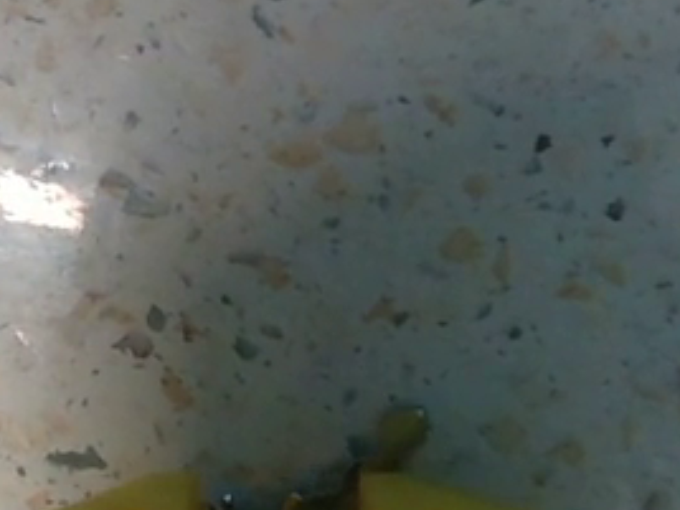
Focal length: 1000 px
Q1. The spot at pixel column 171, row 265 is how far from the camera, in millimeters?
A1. 88 millimeters

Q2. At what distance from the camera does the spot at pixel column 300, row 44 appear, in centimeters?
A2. 8.0 centimeters

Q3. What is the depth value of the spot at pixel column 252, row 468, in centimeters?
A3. 9.6 centimeters

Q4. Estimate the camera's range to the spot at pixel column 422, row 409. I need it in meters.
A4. 0.093 meters

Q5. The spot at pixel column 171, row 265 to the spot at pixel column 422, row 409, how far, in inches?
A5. 1.0 inches

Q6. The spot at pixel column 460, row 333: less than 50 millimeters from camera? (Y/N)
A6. N

